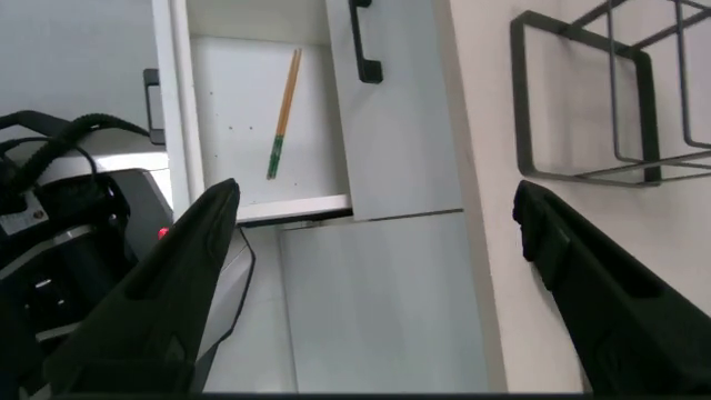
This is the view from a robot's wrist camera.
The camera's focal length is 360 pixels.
How far apart, point to point, are the rack at pixel x=578, y=111 and the spot at x=609, y=160?
2.0 in

Can you estimate how far the spot at x=360, y=382 is from the spot at x=623, y=27?
19.8 in

From where this photo was taken, how far away is the rack at pixel x=578, y=111?
11.0 in

So how far away from us is the spot at x=360, y=382 in this picture?
19.7 in

From this vantage point, how far off is the spot at x=623, y=27?
12.6 in

What is the Euclidean distance between the spot at x=413, y=86 and the spot at x=509, y=313?
7.7 in

How far off is the spot at x=97, y=169 from whoever took this picture?
24.0 in

What distance separates the spot at x=609, y=160 from the camera?
11.4 in

